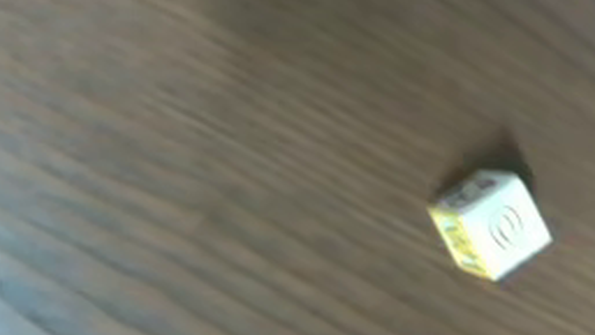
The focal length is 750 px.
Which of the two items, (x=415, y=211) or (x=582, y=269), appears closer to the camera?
(x=415, y=211)

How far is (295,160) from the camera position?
0.30 metres

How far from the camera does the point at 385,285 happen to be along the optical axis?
31.7 cm

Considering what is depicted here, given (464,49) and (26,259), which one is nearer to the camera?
(26,259)

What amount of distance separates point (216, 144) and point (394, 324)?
106 millimetres

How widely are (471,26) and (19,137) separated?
19.0cm

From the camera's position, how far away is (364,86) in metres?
0.31

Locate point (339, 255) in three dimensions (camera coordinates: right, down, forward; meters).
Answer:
(0.017, 0.035, 0.311)

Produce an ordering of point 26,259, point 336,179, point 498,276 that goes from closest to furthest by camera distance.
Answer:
1. point 26,259
2. point 336,179
3. point 498,276

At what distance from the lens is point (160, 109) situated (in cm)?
29.0

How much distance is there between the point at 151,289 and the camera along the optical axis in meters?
0.29

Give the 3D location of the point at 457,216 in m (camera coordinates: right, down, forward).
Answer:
(0.062, 0.019, 0.298)

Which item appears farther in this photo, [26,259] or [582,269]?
[582,269]

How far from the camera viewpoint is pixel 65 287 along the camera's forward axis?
0.930 feet

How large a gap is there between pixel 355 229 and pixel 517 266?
0.08 metres

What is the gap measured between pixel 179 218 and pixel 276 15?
9.0 centimetres

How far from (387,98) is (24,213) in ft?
0.49

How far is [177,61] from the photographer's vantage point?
0.952 ft

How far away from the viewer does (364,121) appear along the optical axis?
0.31 metres

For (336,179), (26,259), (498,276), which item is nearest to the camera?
(26,259)

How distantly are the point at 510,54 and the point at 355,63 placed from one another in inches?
2.83

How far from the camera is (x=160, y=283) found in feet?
0.96

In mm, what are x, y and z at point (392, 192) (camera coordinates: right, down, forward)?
(39, 10, 316)
